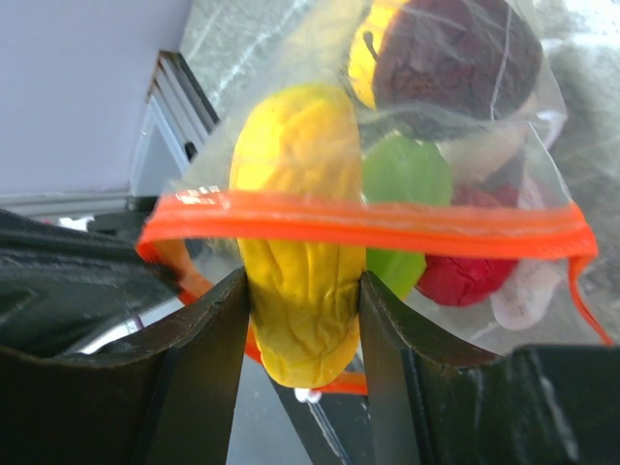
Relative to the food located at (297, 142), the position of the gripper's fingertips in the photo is lower.
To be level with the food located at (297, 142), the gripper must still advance 1.1 centimeters.
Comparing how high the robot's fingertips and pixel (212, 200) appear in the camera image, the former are lower.
